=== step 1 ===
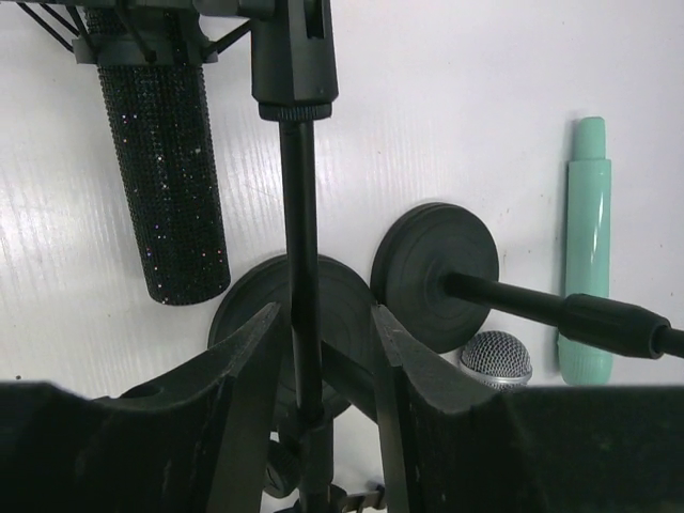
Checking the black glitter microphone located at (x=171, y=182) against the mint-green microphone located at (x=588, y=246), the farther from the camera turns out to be the mint-green microphone.
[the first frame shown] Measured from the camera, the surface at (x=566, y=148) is 14.1 inches away.
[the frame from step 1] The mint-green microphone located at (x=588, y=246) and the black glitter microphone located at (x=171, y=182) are 13.1 inches apart.
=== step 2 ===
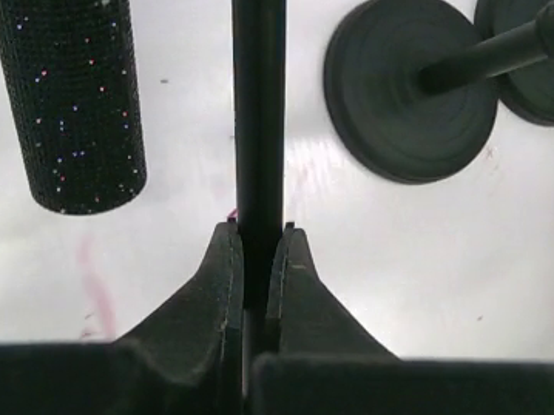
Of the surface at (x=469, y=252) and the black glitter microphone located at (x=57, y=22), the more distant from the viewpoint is the surface at (x=469, y=252).
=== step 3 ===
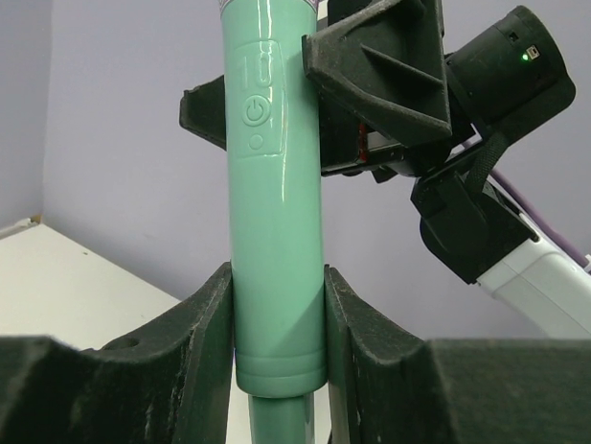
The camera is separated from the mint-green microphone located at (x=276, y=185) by 4.7 inches.
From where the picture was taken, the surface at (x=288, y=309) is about 4.6 inches away.
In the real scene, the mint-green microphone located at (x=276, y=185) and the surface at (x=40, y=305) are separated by 26.4 inches, point to point.
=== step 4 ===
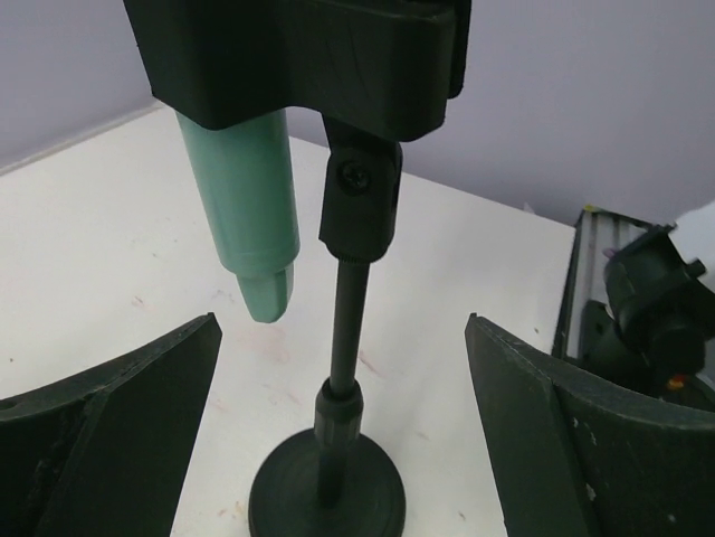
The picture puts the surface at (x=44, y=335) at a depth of 15.5 inches.
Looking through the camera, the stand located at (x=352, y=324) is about 7.1 inches away.
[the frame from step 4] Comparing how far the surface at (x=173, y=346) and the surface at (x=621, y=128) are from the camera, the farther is the surface at (x=621, y=128).
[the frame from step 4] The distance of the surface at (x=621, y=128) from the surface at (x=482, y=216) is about 8.0 inches.
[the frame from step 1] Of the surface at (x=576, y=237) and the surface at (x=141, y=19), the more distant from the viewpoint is the surface at (x=576, y=237).
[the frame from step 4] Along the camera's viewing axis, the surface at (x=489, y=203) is 24.6 inches out.
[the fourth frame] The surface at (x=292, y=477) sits 12.3 inches from the camera.
